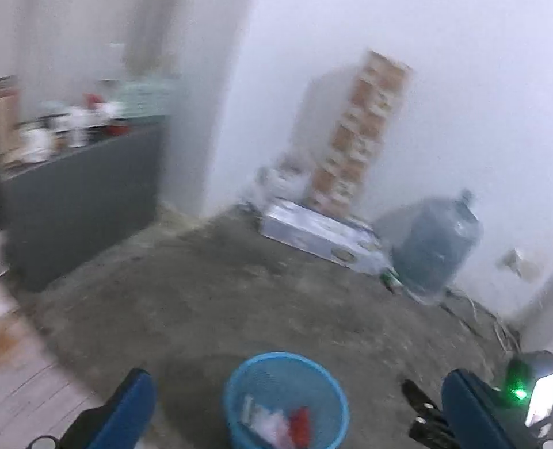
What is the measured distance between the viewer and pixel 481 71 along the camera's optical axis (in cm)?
108.8

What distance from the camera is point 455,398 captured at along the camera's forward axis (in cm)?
8.6

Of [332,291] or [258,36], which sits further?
[332,291]

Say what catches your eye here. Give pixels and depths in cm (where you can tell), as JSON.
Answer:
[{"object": "flat carton", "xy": [323, 234], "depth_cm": 135.9}, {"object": "blue mesh trash basket", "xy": [236, 424]}, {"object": "white patterned table", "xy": [6, 367], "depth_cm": 28.7}, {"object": "green light", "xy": [519, 392], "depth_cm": 17.7}]

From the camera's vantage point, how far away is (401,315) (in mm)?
1240

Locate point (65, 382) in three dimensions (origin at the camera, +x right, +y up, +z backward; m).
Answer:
(-0.232, -0.160, -0.305)

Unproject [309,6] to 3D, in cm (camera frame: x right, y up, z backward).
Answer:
(11.1, 82.6, -114.4)

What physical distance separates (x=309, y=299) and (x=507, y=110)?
3.422ft

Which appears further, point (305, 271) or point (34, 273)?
point (305, 271)

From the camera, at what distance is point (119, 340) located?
85.9cm

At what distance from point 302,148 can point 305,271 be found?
635 mm

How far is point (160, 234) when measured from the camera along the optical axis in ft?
4.094

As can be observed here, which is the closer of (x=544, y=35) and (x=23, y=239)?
(x=23, y=239)

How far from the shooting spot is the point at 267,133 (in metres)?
1.444

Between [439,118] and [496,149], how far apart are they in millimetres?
253

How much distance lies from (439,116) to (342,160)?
0.433 meters

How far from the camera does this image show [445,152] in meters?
1.284

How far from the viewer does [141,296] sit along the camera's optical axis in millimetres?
999
